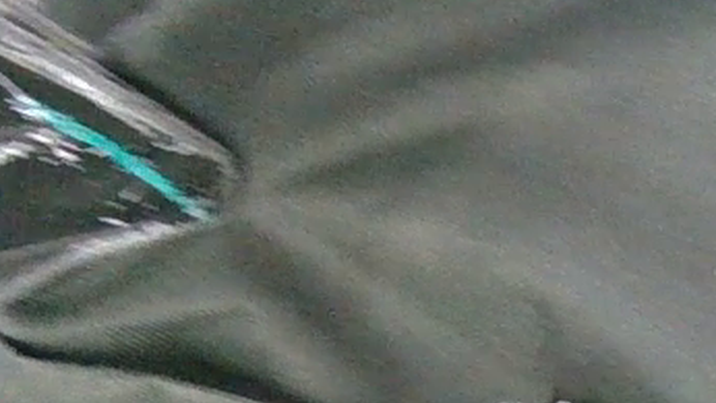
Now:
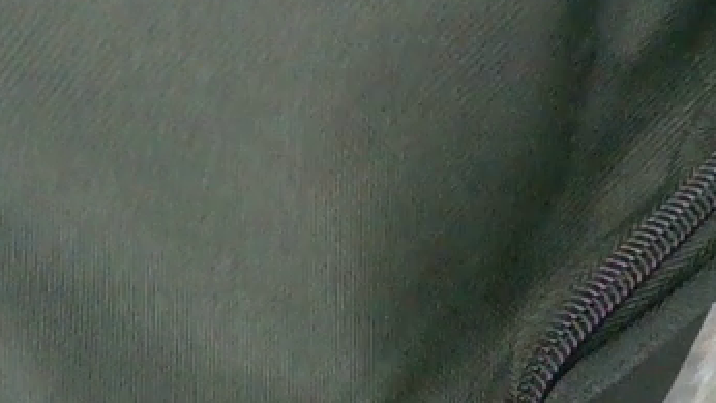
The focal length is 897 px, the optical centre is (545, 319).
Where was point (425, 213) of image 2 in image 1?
out of view
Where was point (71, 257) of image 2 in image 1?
out of view
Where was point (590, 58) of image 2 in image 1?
out of view
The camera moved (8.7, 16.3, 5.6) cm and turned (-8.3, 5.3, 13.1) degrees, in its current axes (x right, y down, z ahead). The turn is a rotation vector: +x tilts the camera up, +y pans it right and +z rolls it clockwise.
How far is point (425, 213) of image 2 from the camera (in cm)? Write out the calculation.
In image 1: out of view, so can't triangulate
Estimated depth ~ 19.8 cm
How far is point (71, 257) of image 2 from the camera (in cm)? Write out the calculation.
In image 1: out of view, so can't triangulate
Estimated depth ~ 20.0 cm
